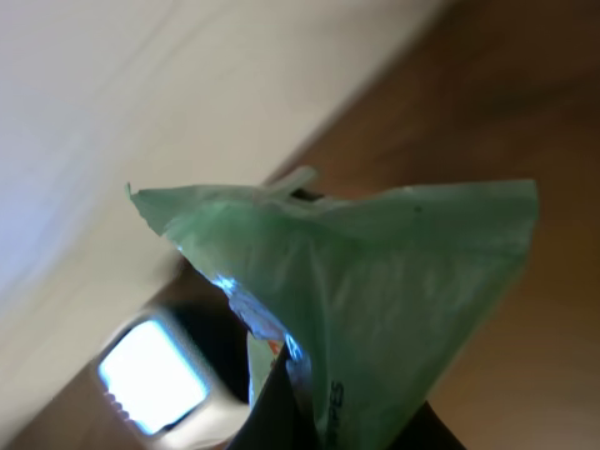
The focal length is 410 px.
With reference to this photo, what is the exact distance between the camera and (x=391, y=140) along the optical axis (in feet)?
0.956

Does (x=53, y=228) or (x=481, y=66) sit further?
(x=53, y=228)

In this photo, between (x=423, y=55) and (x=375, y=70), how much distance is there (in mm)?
37

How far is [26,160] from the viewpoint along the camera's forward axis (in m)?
0.229

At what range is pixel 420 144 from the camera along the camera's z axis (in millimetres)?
278

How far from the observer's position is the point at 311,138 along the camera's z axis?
33.3 cm

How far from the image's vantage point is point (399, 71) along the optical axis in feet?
0.954

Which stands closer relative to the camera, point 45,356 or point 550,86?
point 550,86

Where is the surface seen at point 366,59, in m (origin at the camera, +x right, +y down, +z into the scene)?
(0.049, -0.121, 0.292)

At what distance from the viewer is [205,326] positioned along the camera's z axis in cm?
39.6

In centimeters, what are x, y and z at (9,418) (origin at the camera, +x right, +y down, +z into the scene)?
(-36.3, 24.3, 53.3)

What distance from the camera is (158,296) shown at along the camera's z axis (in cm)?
43.6

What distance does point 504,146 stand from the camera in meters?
0.246

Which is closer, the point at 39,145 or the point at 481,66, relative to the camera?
the point at 39,145

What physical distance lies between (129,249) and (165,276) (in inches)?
3.19

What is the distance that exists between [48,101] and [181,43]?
0.071 metres

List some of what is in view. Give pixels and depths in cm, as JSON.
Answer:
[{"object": "wall", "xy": [83, 100], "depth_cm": 21.5}]

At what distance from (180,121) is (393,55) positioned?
0.524ft
